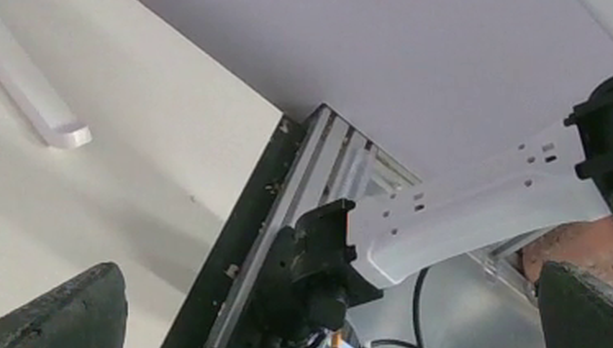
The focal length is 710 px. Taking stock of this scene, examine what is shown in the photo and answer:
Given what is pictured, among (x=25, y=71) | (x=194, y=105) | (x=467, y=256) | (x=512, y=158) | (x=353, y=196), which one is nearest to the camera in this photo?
(x=512, y=158)

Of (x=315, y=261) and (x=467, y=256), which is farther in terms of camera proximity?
(x=467, y=256)

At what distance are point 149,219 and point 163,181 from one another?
1.85 inches

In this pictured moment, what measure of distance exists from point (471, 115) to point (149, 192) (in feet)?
1.302

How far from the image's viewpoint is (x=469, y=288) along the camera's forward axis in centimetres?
88.0

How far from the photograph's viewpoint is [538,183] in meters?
0.469

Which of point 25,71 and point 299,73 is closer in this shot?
point 25,71

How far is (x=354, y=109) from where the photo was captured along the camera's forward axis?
885 millimetres

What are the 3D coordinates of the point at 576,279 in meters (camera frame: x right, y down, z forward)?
(0.049, 0.019, 0.125)

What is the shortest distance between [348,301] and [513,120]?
0.372 meters

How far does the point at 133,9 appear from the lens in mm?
792

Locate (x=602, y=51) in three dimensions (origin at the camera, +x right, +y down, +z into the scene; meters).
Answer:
(0.321, -0.132, 0.750)

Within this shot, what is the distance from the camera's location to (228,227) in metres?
0.713

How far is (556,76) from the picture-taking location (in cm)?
78.1

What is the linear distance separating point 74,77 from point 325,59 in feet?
0.976

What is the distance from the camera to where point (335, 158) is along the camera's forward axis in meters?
0.855

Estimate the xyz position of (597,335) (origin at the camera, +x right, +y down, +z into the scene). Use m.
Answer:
(0.048, 0.027, 0.113)

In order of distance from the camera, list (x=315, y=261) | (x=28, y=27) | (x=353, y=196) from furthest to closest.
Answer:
(x=353, y=196), (x=28, y=27), (x=315, y=261)

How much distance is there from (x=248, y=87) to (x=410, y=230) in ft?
1.224

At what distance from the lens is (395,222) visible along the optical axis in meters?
0.537

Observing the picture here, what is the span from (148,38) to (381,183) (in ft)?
1.064

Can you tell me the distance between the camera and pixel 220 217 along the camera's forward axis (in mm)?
708

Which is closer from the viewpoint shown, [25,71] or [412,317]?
[25,71]
